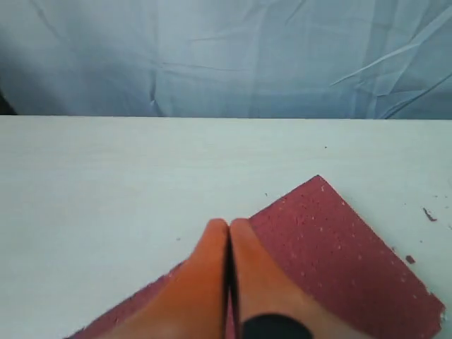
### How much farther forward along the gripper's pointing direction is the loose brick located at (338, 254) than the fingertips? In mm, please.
92 mm.

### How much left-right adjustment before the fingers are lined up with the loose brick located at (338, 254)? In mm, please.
Right by 73 mm.

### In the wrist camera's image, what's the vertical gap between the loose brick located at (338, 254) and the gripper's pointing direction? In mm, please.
Down by 71 mm.

